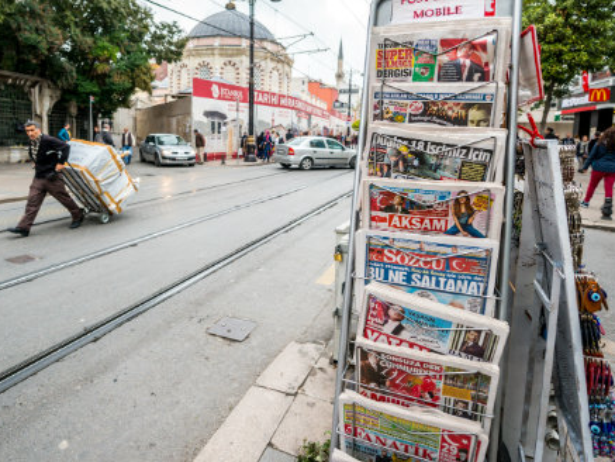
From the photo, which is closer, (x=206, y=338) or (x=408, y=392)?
(x=408, y=392)

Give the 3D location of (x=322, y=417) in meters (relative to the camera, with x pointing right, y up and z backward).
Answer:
(0.08, -1.11, -2.81)

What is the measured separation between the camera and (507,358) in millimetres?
2237

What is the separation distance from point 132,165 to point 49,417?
2182cm

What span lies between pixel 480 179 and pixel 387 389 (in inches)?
36.6

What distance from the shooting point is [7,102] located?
1954 cm

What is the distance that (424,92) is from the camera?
207 cm

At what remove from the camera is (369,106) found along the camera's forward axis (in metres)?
2.18

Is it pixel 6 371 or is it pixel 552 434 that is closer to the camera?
pixel 552 434

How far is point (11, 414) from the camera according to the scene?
2.69 metres

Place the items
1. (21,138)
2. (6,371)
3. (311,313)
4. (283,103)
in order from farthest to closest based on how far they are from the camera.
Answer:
(283,103) → (21,138) → (311,313) → (6,371)

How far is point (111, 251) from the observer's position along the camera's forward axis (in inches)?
245

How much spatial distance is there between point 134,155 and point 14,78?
30.8 feet

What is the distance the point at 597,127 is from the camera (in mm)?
31640

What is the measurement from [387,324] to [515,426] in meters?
0.93

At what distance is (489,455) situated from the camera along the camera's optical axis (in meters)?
1.97

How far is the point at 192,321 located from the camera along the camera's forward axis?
4.13 metres

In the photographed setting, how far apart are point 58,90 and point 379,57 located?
24268mm

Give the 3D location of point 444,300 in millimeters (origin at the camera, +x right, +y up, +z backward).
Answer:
(556, -287, -2010)

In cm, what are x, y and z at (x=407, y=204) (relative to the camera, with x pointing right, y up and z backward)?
(41, 11, -202)

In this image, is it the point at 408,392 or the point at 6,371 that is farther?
the point at 6,371

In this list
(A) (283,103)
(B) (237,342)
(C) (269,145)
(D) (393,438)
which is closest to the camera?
(D) (393,438)

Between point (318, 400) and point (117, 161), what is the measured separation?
21.2ft
